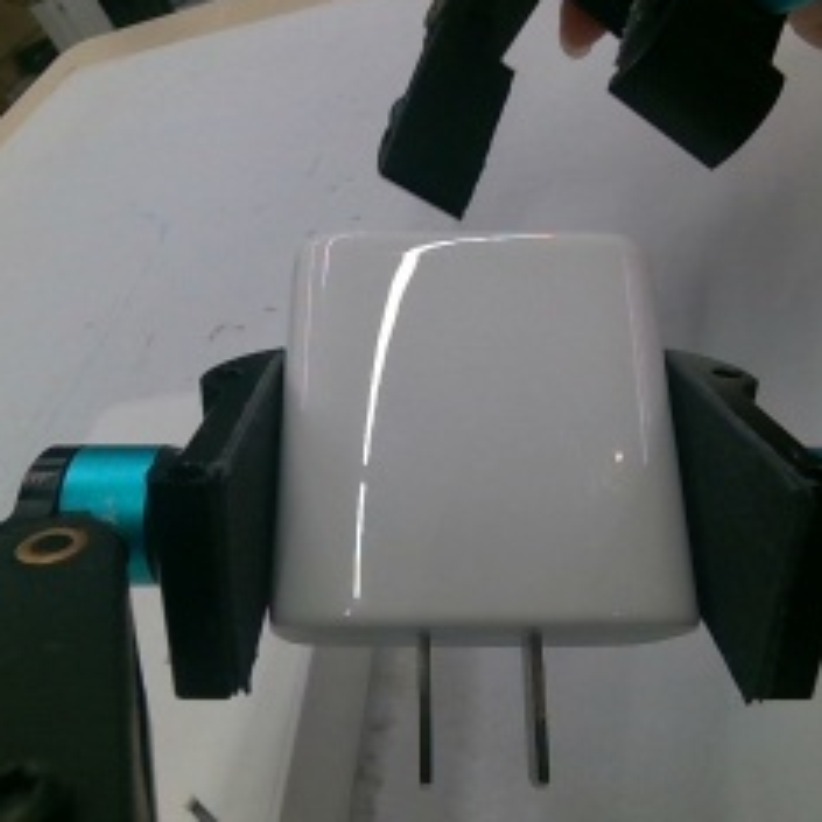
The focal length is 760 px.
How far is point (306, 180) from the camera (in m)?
0.33
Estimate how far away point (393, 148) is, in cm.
17.1
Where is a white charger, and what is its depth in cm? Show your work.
Position in the image: (480, 522)
Endpoints: (281, 508), (680, 508)
Span in the image = 680 - 281 = 399 px
True span ~ 4.2 cm
Depth = focal length * true span / span in the image = 760 * 4.2 / 399 = 8.0 cm
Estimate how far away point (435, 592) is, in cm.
7.5
